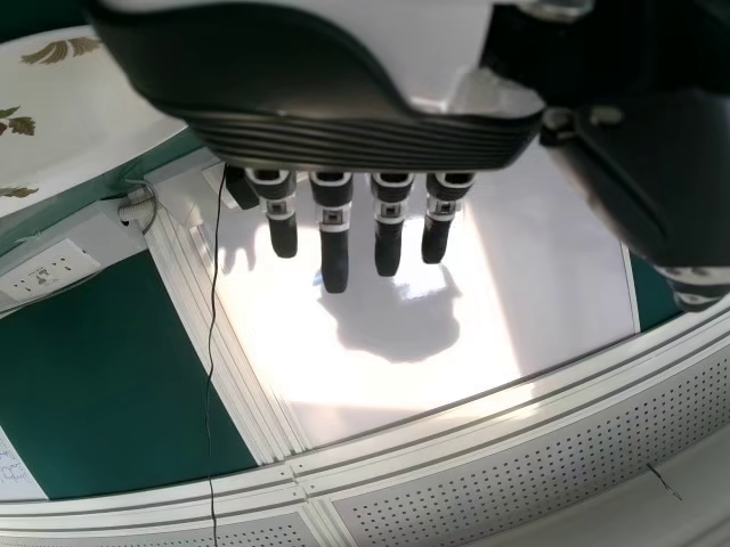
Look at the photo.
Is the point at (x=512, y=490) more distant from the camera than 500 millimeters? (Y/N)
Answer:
Y
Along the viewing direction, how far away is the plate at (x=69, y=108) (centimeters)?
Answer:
Maybe 22.0 centimeters.
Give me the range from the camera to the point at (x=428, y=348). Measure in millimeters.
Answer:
Its depth is about 673 millimeters.
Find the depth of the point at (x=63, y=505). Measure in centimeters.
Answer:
It's about 75.4 centimeters away.
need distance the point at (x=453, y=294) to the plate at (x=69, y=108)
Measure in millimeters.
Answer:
Straight line: 546 millimeters.
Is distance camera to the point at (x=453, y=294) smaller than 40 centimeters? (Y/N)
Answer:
N
